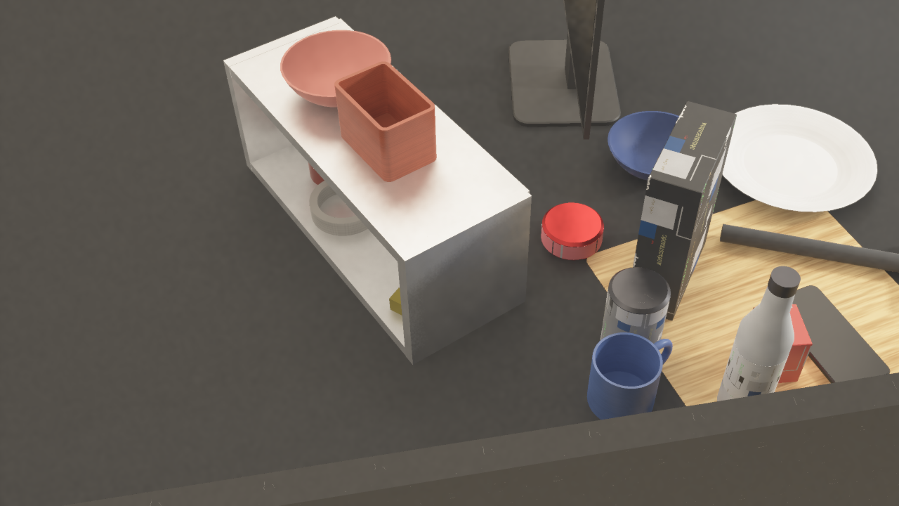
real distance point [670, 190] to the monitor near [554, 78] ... 0.54 metres
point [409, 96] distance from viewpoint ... 1.21 metres
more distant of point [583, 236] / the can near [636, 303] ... Point [583, 236]
